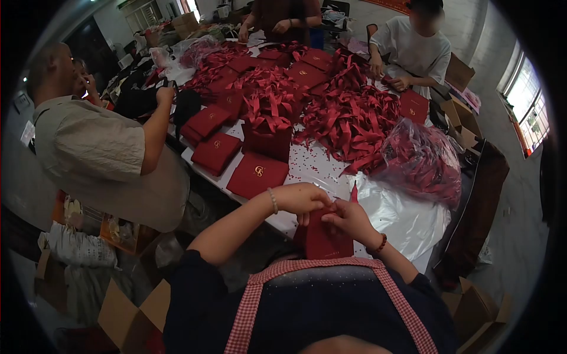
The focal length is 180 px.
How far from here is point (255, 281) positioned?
0.779 ft

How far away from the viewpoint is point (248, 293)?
21.5cm

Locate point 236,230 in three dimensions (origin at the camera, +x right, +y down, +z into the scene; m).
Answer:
(-0.074, 0.088, 0.307)

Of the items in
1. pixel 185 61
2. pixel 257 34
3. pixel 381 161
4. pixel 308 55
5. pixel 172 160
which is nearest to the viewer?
pixel 381 161

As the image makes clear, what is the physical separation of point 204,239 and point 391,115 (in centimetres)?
73.4

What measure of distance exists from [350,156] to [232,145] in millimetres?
396

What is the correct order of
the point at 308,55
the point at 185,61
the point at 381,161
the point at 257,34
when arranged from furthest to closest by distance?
1. the point at 257,34
2. the point at 185,61
3. the point at 308,55
4. the point at 381,161

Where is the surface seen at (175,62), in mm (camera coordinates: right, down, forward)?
(-741, -855, 951)

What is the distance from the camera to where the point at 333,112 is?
22.95 inches

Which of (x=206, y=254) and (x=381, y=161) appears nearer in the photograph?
(x=206, y=254)

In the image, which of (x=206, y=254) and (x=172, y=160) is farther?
(x=172, y=160)

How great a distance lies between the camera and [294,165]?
1.927 ft

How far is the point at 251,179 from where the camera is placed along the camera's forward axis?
0.522 m

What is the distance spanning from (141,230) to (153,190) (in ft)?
2.833

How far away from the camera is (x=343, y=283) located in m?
0.208

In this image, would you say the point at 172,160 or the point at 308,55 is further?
the point at 308,55

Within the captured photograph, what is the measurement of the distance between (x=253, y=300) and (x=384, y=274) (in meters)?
0.194

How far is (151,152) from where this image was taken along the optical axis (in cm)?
32.6

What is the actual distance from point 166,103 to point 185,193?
34.2 cm

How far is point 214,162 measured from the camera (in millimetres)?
569

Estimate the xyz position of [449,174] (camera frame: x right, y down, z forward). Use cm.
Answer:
(58.2, -1.8, 40.6)

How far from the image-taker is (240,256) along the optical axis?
1.103 meters

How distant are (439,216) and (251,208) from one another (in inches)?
24.58
